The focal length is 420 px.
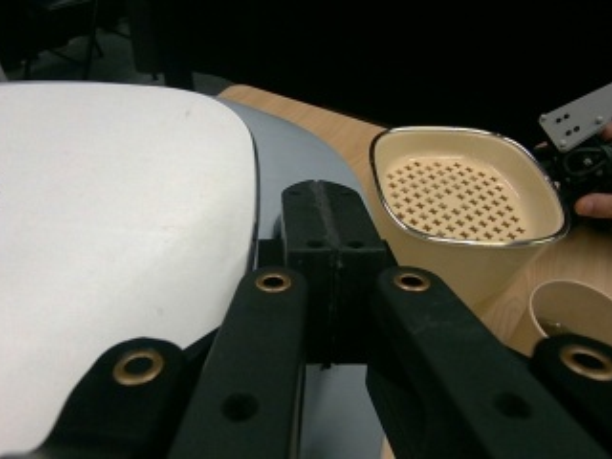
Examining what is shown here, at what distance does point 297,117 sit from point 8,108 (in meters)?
0.49

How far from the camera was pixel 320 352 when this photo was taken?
90 mm

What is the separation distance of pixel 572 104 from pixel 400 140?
171 millimetres

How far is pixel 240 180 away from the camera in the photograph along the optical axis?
0.13 m

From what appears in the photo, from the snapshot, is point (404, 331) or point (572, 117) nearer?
point (404, 331)

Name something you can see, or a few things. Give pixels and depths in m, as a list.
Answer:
- closed lid (56, 249): 0.106 m

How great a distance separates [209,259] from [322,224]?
0.03 m

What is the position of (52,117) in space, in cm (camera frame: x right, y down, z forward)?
(-9.3, -4.1, 14.8)

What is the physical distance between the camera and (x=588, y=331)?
33.0 centimetres

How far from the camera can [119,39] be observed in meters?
2.17

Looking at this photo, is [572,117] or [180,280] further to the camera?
[572,117]

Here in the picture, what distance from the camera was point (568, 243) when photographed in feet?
1.53

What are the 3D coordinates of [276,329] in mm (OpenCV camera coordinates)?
(-5, 16, 65)

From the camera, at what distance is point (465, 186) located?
0.36m

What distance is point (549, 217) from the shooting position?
0.32 meters

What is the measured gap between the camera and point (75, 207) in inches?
4.61

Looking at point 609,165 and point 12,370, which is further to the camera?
point 609,165

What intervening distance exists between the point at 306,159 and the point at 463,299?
24.6 cm
